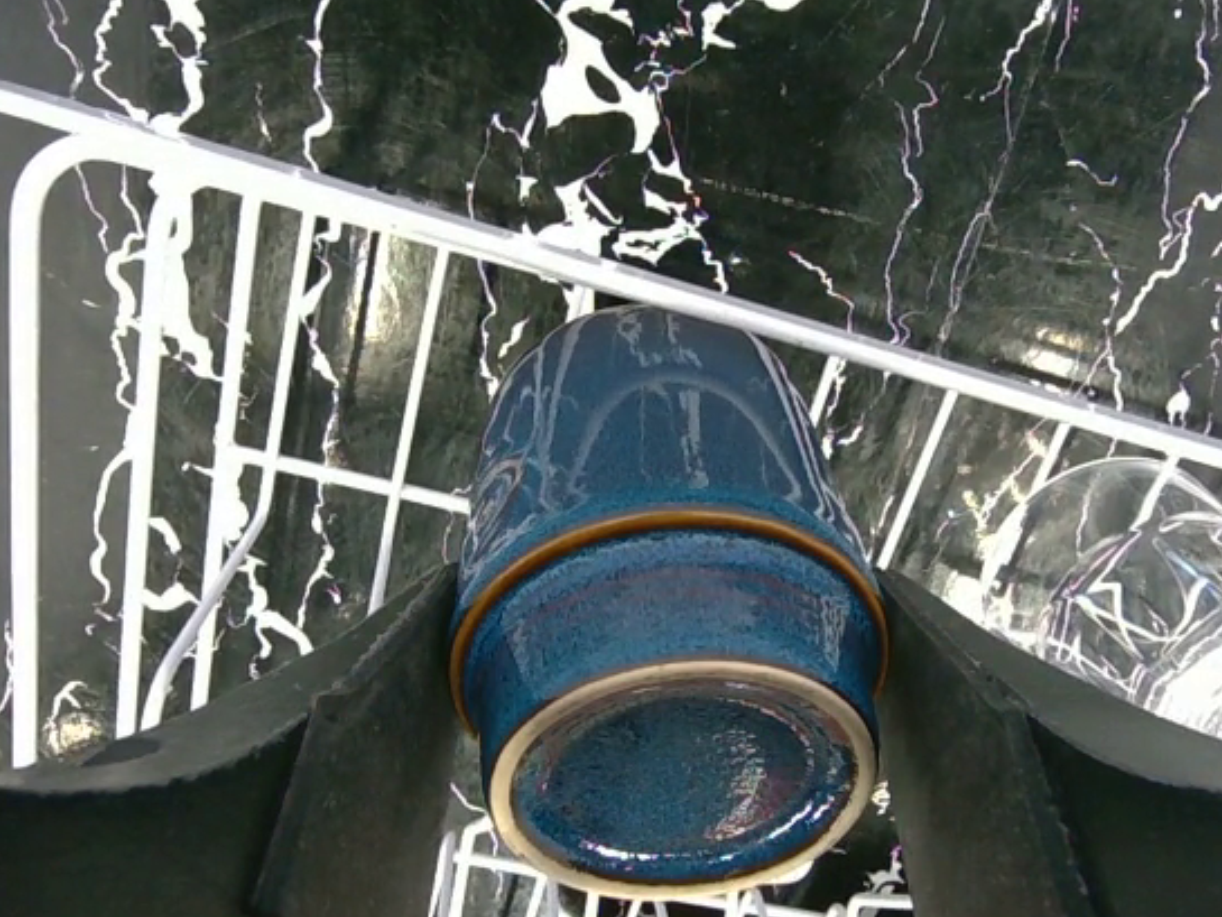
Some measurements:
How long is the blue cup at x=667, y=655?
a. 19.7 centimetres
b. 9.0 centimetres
b.
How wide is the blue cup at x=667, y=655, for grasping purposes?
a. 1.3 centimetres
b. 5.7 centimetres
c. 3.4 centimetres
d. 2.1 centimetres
b.
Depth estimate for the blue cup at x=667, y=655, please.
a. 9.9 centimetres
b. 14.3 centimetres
a.
